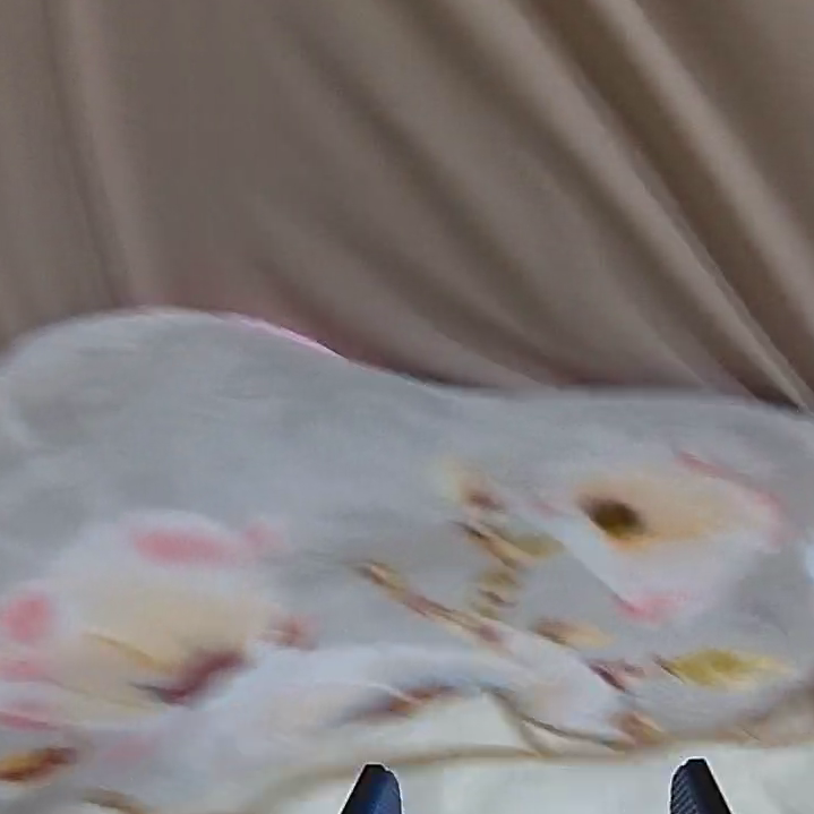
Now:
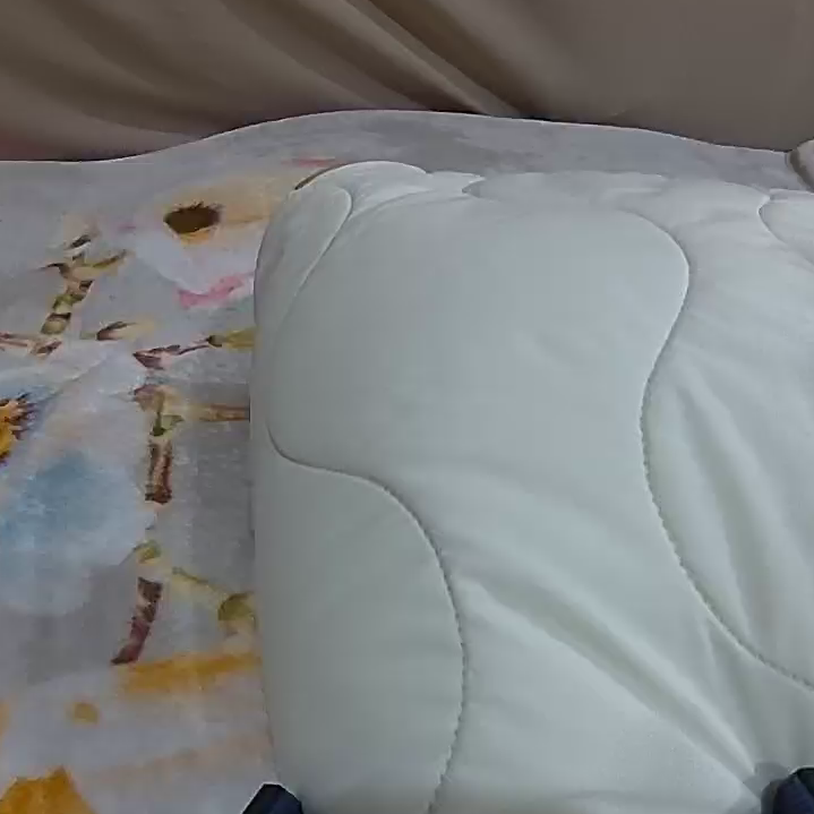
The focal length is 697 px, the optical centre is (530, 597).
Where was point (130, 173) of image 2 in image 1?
[500, 422]
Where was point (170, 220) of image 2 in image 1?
[591, 511]
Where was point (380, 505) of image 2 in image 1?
out of view
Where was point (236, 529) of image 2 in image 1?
out of view
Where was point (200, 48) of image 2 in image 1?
[576, 302]
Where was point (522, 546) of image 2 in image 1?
out of view
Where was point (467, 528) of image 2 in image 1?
out of view
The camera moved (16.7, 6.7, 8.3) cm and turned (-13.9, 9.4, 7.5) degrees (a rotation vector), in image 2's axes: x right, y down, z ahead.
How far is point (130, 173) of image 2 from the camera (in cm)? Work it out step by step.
Match in image 1: (500, 422)
Lens distortion: too large to triangulate
Depth by eye ≈ 38.5 cm
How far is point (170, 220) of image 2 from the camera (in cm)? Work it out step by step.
Match in image 1: (591, 511)
Lens distortion: too large to triangulate
Depth by eye ≈ 33.1 cm
